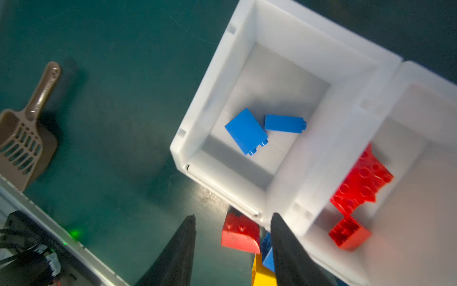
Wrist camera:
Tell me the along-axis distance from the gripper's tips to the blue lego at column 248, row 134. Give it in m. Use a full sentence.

The approach-axis offset between the TCP and the blue lego at column 248, row 134 is 0.095m.

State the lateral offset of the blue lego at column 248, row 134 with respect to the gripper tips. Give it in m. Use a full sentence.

Taken left-right from the claw, the blue lego at column 248, row 134 is located 0.023m to the right.

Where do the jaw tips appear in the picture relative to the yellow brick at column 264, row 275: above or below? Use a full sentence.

In the picture, the jaw tips are above the yellow brick at column 264, row 275.

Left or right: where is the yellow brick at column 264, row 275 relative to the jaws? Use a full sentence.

The yellow brick at column 264, row 275 is positioned to the gripper's right.

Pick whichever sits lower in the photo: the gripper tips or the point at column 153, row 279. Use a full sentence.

The point at column 153, row 279 is lower in the photo.

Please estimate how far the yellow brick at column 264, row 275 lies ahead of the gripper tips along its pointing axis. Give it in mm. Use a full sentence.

In the gripper's forward direction, the gap from the tips to the yellow brick at column 264, row 275 measures 38mm.

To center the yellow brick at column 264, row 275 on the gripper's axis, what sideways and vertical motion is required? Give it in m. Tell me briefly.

The gripper should go 0.044m to the right and 0.145m down.

